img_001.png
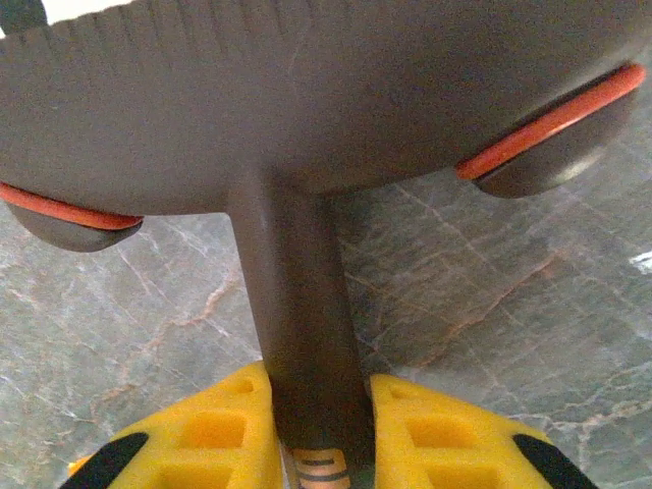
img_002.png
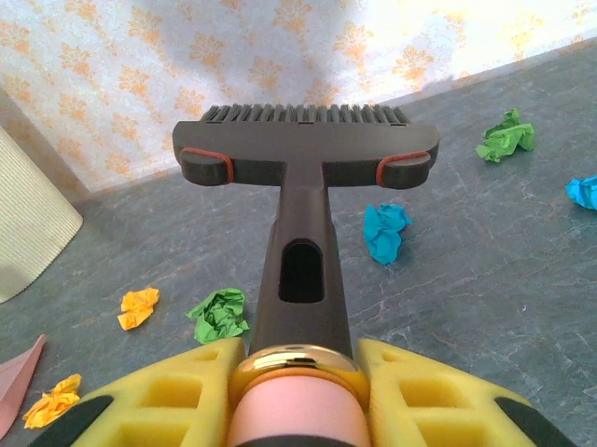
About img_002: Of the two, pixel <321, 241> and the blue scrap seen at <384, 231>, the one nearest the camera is pixel <321, 241>.
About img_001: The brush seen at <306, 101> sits 0.058 m from the camera.
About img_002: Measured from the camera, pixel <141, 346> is 0.375 m away.
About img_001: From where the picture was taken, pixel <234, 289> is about 0.108 m away.
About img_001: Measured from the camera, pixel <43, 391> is 0.147 m away.
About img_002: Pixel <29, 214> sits 0.564 m from the camera.
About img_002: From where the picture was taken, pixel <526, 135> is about 0.362 m away.
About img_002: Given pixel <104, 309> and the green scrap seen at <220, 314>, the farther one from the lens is pixel <104, 309>.
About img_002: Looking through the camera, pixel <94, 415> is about 0.063 m away.
